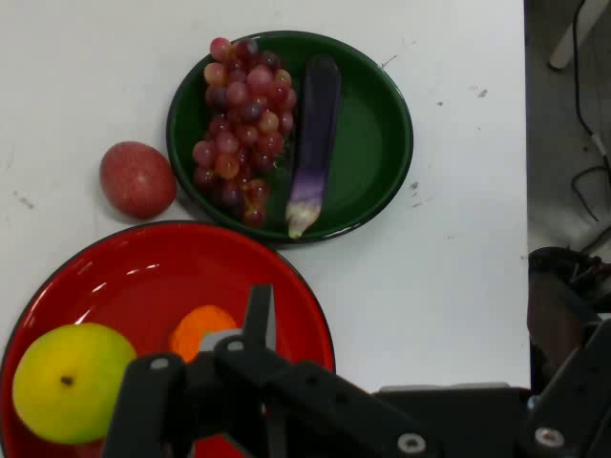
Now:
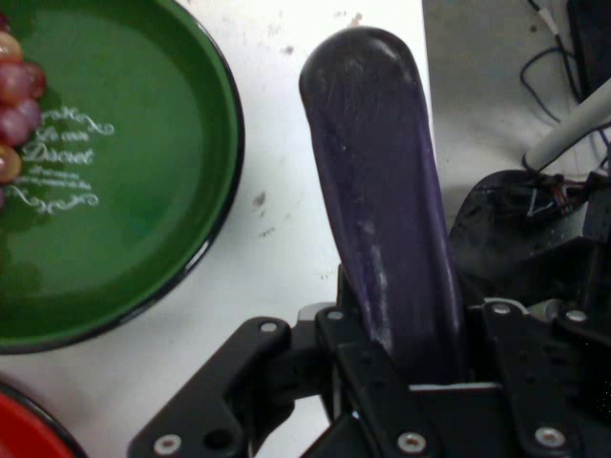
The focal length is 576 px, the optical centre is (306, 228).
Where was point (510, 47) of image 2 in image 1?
[564, 159]
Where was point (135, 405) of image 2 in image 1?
[329, 288]
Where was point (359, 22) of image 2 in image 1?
[485, 95]
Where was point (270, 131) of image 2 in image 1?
[424, 148]
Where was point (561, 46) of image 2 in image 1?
[607, 165]
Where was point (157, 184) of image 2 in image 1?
[355, 166]
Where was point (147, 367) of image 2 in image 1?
[338, 268]
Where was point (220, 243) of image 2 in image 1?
[387, 207]
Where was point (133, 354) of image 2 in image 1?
[330, 259]
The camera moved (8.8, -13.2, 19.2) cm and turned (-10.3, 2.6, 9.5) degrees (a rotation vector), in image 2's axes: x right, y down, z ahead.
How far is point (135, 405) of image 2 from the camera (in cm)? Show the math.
Same point in image 1: (329, 288)
Lens distortion: small
Without the rotation = (329, 288) rotated by (10.3, -2.6, -9.5) degrees = (304, 182)
Disparity in y = 182 − 405 = -223 px
Pixels from centre = 182 − 228 = -46 px
Depth = (focal length × move down − pixels from centre × move ahead) ÷ disparity = (576 × (-13.2) − (-46) × 19.2) ÷ (-223) = (-7603.2 − (-883.2)) ÷ (-223) = -6720 ÷ (-223) = 30.1 cm
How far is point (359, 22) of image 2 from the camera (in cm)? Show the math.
Same point in image 1: (485, 95)
Lens distortion: small
Without the rotation = (485, 95) rotated by (10.3, -2.6, -9.5) degrees = (433, -45)
Disparity in x = 433 − 359 = 74 px
Pixels from centre = 433 − 306 = 127 px
Depth = (focal length × move right − pixels from centre × move ahead) ÷ disparity = (576 × 8.8 − 127 × 19.2) ÷ 74 = (5068.8 − 2438.4) ÷ 74 = 2630.4 ÷ 74 = 35.5 cm
